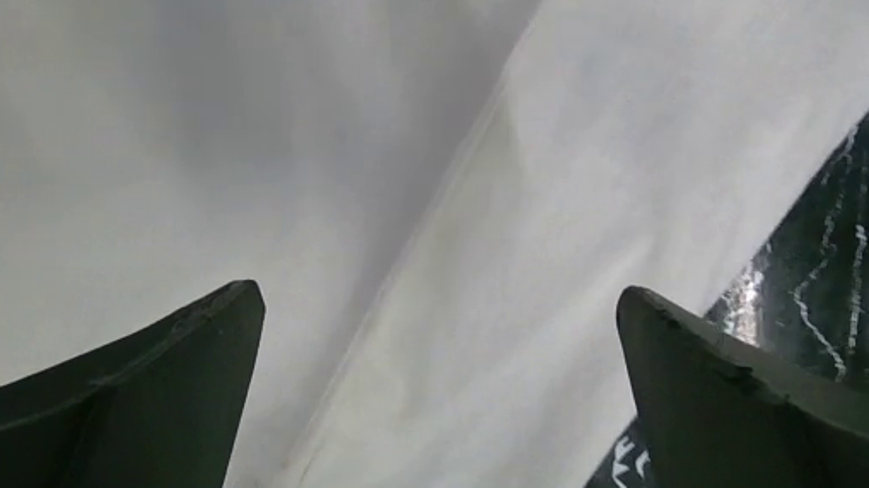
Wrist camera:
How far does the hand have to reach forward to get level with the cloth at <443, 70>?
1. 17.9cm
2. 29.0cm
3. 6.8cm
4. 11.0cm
3.

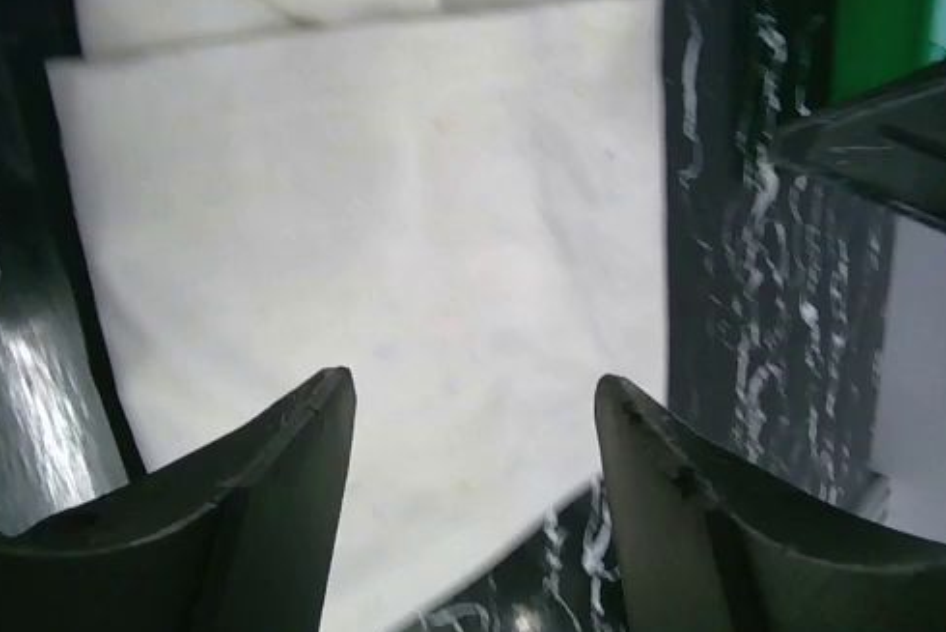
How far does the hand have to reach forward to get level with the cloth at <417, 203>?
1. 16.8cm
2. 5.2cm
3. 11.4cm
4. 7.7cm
3.

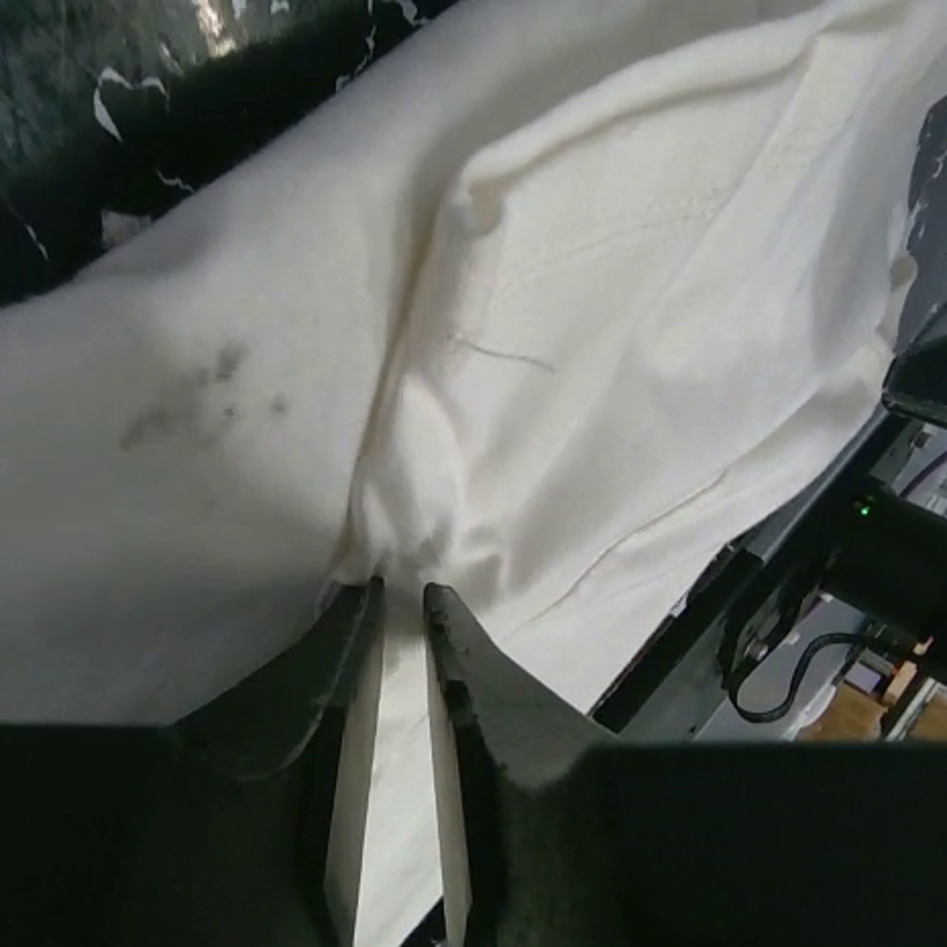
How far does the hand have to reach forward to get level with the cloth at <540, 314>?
1.8cm

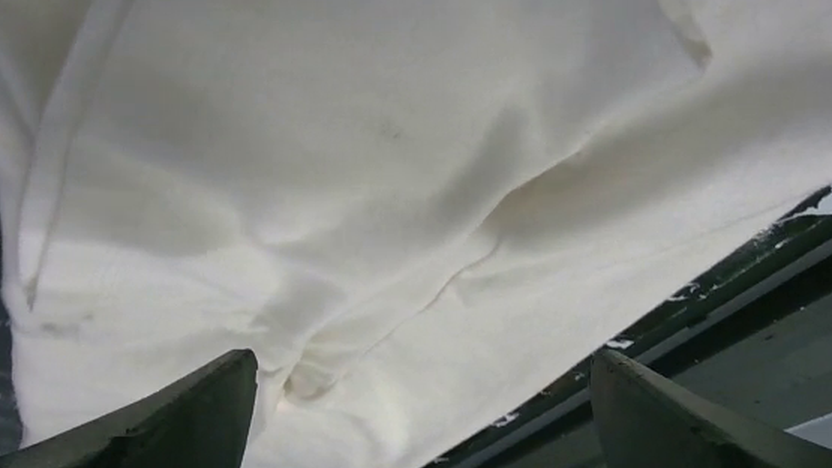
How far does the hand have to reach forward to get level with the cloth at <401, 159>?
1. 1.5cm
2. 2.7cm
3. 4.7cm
3.

